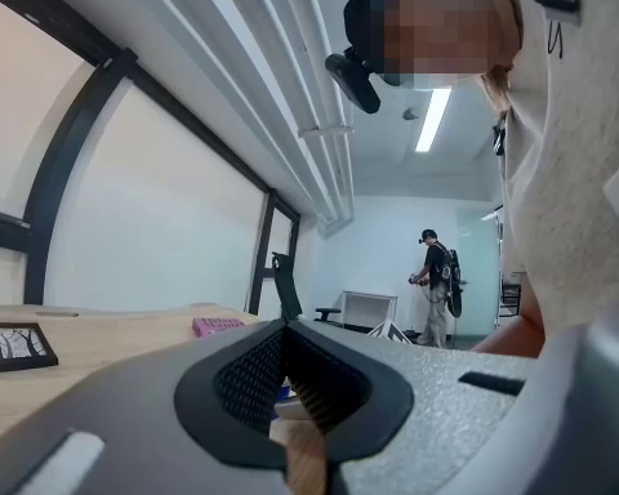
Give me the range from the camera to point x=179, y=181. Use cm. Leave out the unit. 95.7
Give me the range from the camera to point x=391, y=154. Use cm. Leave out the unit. 336.7
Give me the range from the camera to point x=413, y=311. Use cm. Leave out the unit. 320.8
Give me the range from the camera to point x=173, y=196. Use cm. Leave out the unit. 93.5
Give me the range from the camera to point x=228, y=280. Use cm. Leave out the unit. 154.9
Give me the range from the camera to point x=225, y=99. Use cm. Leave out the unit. 77.5
